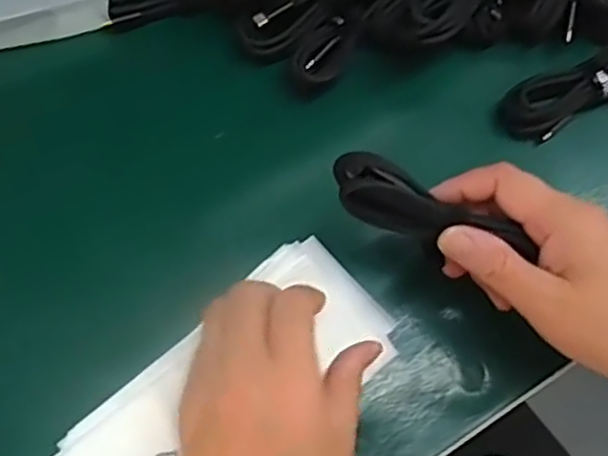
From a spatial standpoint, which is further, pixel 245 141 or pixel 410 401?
pixel 245 141

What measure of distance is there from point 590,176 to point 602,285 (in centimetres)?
12.3

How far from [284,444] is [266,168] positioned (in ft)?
0.76

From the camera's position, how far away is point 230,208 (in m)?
0.47

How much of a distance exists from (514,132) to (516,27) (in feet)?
0.23

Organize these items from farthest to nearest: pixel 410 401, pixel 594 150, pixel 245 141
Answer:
pixel 245 141
pixel 594 150
pixel 410 401

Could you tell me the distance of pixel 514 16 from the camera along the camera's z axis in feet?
1.42

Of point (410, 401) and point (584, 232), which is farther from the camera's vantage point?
point (410, 401)

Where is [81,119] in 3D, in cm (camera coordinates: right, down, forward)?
(-15.1, -7.4, 44.4)

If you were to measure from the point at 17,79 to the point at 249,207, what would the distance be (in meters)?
0.18

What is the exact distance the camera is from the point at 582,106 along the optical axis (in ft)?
1.37

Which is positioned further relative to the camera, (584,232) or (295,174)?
(295,174)

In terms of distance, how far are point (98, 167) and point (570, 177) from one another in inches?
12.04

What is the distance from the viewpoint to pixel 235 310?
11.80 inches

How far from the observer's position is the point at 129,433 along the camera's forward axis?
34.1cm

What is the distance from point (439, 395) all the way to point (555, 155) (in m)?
0.17

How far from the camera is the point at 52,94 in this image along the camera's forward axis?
1.425ft

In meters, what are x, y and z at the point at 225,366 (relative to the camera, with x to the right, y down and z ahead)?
(-0.034, 0.059, 0.285)

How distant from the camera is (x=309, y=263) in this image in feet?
1.20

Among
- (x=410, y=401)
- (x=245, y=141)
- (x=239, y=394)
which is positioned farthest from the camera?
(x=245, y=141)

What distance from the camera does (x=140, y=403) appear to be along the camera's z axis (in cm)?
34.8

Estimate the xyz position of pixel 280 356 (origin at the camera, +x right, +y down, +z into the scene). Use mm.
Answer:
(-10, 54, 285)

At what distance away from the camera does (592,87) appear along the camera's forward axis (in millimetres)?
418
